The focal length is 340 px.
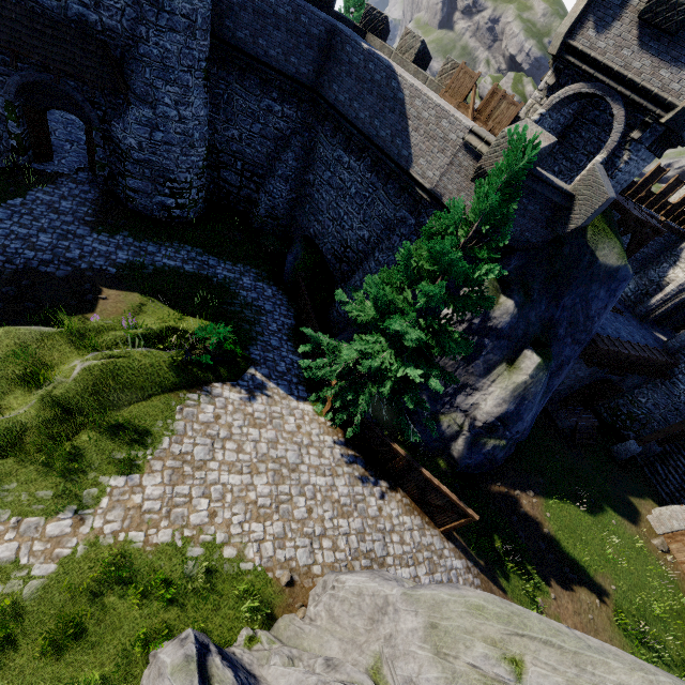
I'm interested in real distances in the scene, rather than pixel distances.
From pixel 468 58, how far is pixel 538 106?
8402cm

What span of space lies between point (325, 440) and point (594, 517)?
1604cm

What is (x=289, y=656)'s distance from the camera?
261 inches

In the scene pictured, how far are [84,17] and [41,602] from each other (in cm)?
1901

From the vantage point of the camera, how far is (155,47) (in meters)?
13.8

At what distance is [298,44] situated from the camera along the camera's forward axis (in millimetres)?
15500

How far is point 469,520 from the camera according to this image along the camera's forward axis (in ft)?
38.3

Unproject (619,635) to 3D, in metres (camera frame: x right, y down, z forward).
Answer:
(11.71, 12.39, 14.49)

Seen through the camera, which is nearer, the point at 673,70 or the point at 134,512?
the point at 134,512

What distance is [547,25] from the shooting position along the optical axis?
2810 inches

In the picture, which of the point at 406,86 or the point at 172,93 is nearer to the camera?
the point at 406,86

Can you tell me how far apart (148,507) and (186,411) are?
2.68m

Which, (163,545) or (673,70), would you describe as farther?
(673,70)

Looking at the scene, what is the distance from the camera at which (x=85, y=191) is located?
56.1 feet

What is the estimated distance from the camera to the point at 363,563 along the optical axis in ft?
33.2

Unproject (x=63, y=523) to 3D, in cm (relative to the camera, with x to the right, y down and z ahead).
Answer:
(-595, 387, 731)

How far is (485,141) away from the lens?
12227mm

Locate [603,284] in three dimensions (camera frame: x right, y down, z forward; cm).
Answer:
(1128, -252, 1482)

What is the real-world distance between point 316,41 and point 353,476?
61.0 feet

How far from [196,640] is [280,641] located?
2515 mm

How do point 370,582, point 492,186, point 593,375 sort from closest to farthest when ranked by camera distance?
point 370,582 → point 492,186 → point 593,375

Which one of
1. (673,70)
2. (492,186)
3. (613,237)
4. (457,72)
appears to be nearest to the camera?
(492,186)

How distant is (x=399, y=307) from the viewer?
1081cm
